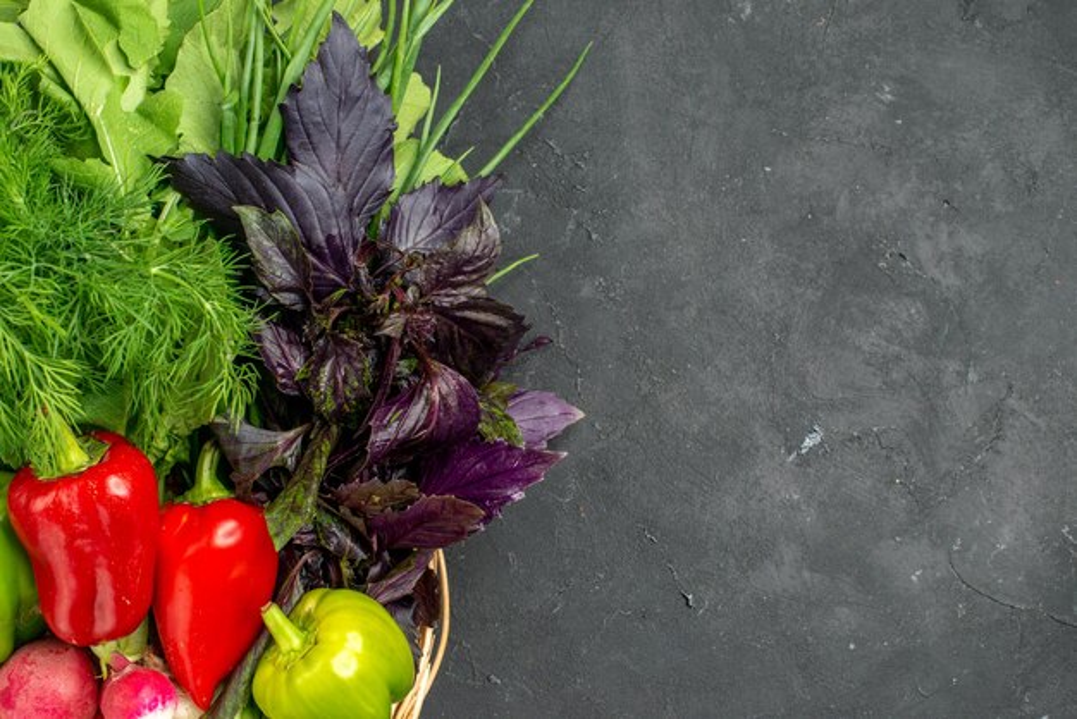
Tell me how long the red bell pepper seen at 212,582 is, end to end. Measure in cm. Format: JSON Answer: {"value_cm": 12.0}
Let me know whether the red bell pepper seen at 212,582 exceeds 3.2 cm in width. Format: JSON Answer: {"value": true}
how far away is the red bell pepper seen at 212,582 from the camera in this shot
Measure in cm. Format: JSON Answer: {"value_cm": 89.6}
